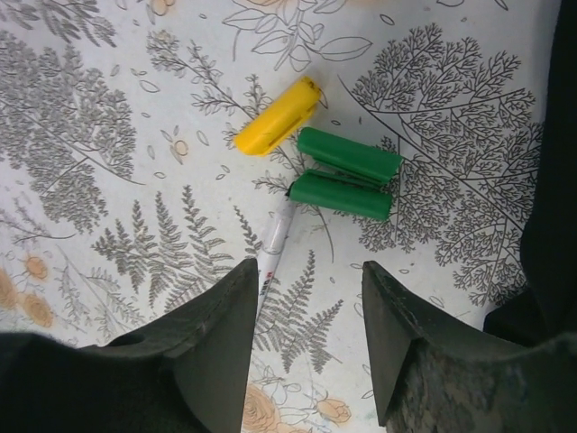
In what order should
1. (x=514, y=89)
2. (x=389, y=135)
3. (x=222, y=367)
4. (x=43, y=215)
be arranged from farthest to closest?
(x=43, y=215)
(x=389, y=135)
(x=514, y=89)
(x=222, y=367)

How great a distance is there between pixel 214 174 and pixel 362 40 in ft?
0.301

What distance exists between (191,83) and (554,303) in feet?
0.560

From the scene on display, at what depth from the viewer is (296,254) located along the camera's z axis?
189mm

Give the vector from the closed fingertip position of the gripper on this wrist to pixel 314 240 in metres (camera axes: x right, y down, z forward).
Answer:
(0.004, -0.008, 0.034)

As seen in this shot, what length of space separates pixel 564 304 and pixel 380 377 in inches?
2.75

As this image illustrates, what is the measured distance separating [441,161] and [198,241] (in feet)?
0.422

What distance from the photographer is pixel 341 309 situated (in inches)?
7.44

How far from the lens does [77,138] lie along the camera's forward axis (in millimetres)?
222

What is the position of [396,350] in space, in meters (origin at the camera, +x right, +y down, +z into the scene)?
(0.023, 0.029, 0.083)

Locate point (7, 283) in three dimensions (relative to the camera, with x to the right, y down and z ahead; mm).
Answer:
(-208, 50, 299)

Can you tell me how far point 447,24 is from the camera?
0.437ft

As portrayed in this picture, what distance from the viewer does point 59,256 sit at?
10.36 inches

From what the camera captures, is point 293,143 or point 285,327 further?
point 285,327

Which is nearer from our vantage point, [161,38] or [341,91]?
[341,91]

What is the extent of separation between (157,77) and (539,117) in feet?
0.533

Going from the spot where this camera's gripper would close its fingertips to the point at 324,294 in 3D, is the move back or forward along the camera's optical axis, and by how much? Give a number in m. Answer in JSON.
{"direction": "forward", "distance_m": 0.041}

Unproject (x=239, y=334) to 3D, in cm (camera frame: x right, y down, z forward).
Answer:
(-1.3, 3.2, 10.7)

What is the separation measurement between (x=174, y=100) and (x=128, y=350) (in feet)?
0.487

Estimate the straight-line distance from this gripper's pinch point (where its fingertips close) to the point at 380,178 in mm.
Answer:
44

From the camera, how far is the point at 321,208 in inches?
6.93

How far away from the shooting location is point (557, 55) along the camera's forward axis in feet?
0.377

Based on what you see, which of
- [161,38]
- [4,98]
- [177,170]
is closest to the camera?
[161,38]

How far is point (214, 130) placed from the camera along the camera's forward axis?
18.5cm

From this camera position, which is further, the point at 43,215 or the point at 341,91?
the point at 43,215

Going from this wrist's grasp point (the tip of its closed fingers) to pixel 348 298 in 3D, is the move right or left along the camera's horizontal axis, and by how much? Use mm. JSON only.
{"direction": "right", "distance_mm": 21}

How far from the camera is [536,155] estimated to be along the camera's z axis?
0.441 feet
